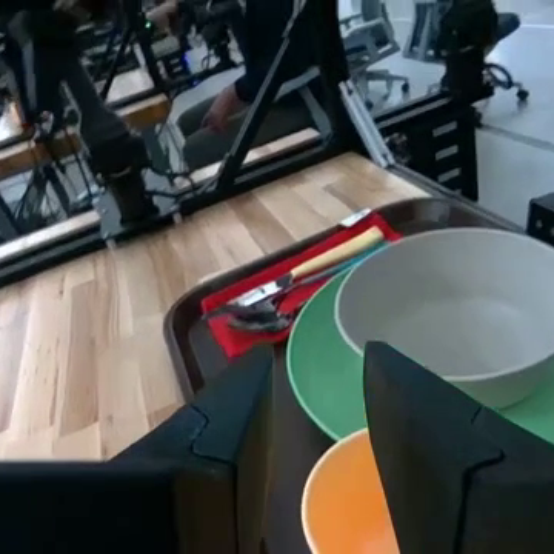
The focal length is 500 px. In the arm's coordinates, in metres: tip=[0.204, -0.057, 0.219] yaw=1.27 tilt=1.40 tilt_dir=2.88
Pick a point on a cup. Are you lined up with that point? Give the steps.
Cup: at (347, 500)
Going straight down, the gripper lands: below the image
Offset right in the image ≈ -0.018 m
Offset up in the image ≈ 0.083 m
Image right, in the arm's axes = (cos(yaw), sin(yaw)) = (cos(1.27), sin(1.27)) = (0.296, 0.955)
Image up, in the arm's axes = (-sin(yaw), cos(yaw)) = (-0.955, 0.296)
Move = offset right × image right + offset up × image up = -0.018 × (0.296, 0.955) + 0.083 × (-0.955, 0.296) = (-0.085, 0.007) m
New position = tip + move = (0.204, -0.057) + (-0.085, 0.007) = (0.119, -0.050) m
Length of the move = √((-0.085)² + 0.007²) = 0.085 m
Lined up (within 0.02 m)? 0.085 ≥ 0.02, so no
